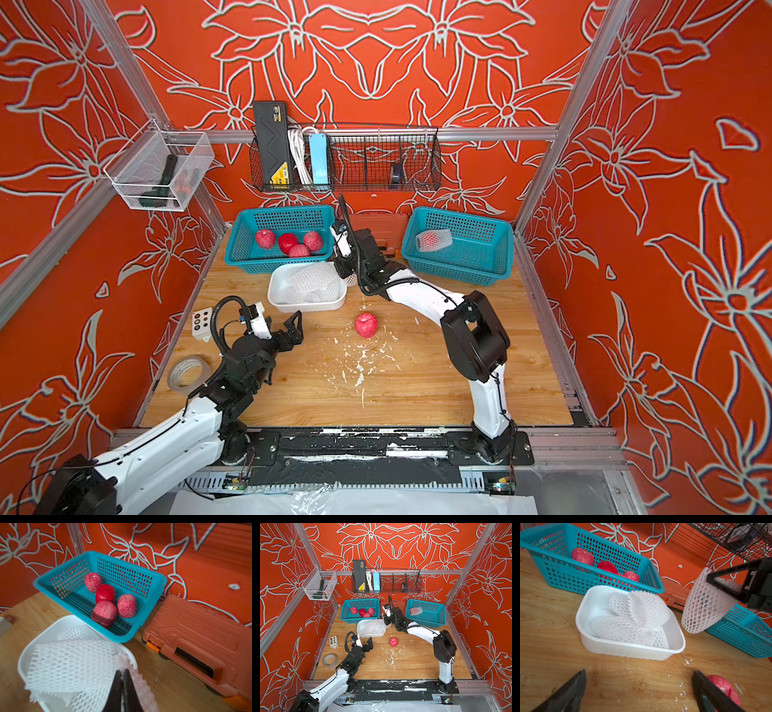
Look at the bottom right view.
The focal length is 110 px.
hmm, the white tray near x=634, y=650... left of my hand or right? left
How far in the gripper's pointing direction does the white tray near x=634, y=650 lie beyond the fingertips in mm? 93
